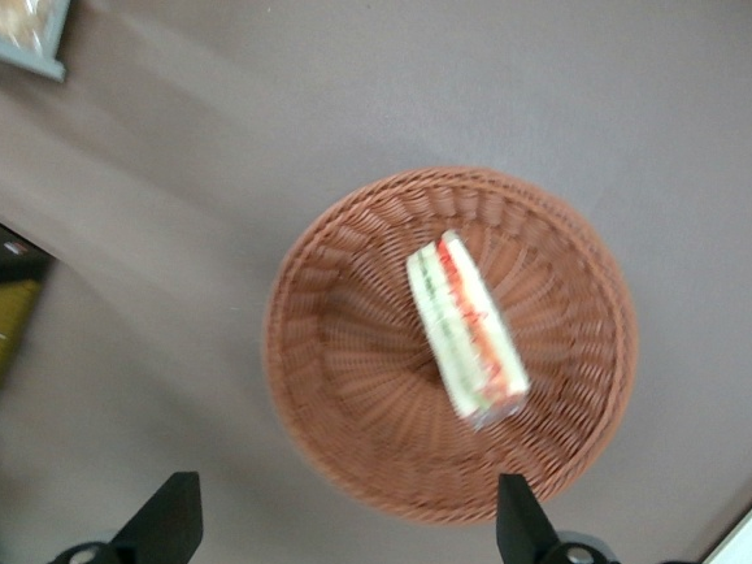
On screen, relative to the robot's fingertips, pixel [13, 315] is higher.
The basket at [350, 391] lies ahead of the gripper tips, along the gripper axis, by 28.8 centimeters.
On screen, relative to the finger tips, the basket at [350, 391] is higher.
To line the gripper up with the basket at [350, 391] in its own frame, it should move 2.3 centimeters left and 6.2 centimeters down.
